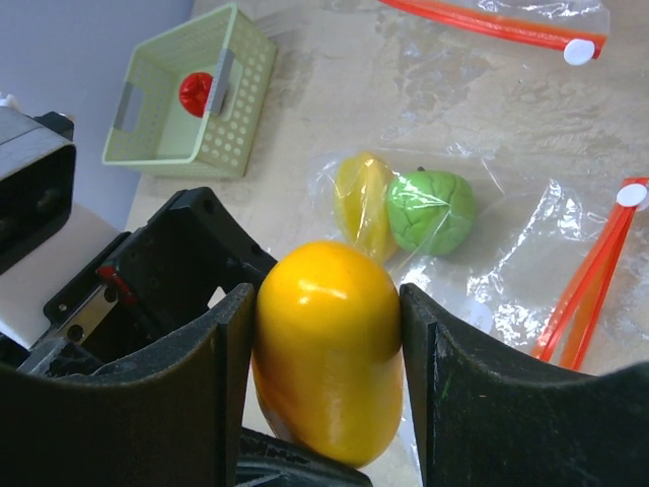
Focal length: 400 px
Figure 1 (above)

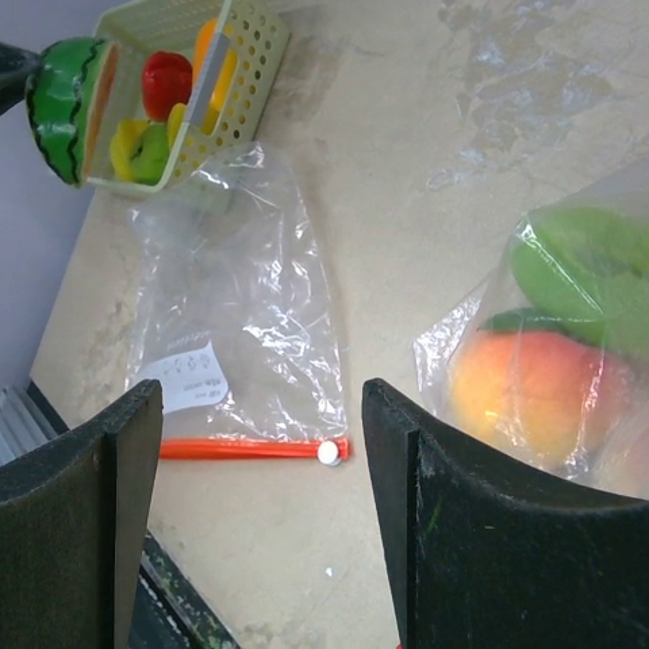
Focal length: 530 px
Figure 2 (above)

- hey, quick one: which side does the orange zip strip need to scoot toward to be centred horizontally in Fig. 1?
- Left
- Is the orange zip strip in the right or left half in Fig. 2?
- Left
